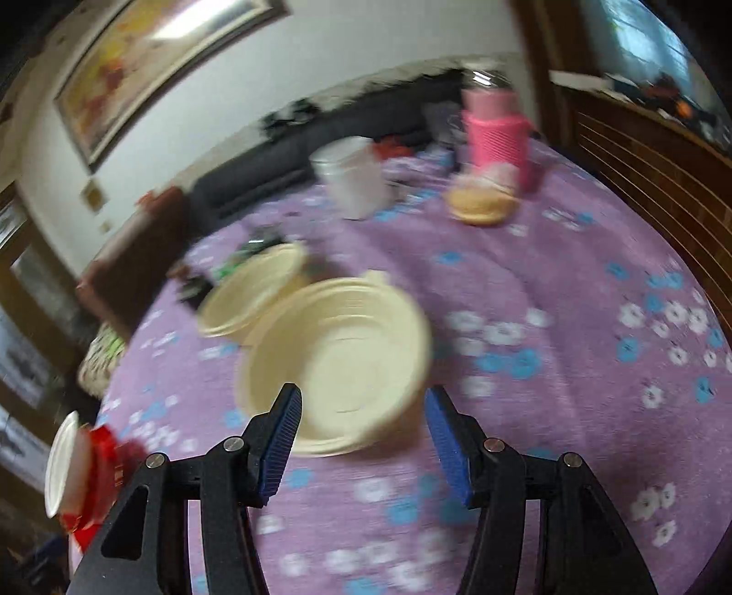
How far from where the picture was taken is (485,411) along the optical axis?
0.565 ft

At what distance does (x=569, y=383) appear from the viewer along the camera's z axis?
15.7 cm

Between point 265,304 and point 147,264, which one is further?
point 147,264

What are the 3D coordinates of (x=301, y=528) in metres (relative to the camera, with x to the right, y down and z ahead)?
(-0.044, 0.153, 0.156)

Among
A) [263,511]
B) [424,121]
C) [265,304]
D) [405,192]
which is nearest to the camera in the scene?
[263,511]

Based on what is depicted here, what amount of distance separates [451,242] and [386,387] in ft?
0.600

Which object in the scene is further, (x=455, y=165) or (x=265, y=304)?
(x=455, y=165)

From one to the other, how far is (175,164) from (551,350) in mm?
2101

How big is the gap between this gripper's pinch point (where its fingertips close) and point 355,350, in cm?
11.4

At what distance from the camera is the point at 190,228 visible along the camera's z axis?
1.456 meters

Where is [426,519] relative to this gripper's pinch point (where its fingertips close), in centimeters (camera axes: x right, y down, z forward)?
(3.9, 9.0, 0.9)

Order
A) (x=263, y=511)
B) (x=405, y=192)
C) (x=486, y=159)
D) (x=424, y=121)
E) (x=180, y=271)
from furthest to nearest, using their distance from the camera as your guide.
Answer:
(x=424, y=121) > (x=405, y=192) > (x=180, y=271) > (x=486, y=159) > (x=263, y=511)

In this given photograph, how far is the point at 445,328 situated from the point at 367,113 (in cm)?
129.4

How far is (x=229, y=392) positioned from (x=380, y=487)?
187 mm

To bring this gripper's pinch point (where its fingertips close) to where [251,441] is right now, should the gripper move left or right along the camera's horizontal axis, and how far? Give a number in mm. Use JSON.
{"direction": "left", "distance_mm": 36}

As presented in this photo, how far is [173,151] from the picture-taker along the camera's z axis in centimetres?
129.7

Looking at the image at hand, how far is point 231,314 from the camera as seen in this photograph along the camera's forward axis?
1.035ft

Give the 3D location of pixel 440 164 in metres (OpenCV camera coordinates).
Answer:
(0.141, -0.271, 0.436)

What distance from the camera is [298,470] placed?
0.190 metres

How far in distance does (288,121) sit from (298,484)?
62.97 inches

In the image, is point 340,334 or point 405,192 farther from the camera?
point 405,192

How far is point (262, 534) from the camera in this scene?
0.158 m

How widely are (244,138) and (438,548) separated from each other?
1841 mm

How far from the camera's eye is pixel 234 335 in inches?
9.82

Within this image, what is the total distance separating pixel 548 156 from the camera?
0.337 metres

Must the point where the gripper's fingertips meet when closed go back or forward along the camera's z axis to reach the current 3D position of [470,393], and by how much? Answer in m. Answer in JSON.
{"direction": "forward", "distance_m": 0.055}

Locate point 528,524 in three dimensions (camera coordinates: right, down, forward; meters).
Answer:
(0.100, 0.125, 0.111)
